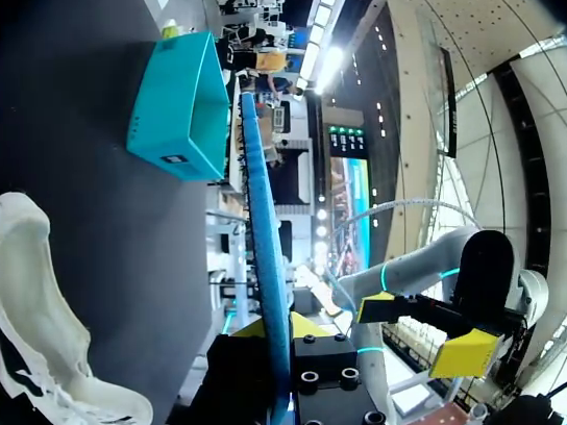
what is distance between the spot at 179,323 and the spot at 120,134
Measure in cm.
approx. 55 cm

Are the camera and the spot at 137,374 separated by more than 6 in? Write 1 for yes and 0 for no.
1

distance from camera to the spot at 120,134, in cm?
approx. 31 cm

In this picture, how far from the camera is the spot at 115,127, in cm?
approx. 29 cm

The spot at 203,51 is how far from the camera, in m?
approx. 0.35 m

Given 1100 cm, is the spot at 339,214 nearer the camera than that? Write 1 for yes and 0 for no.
1

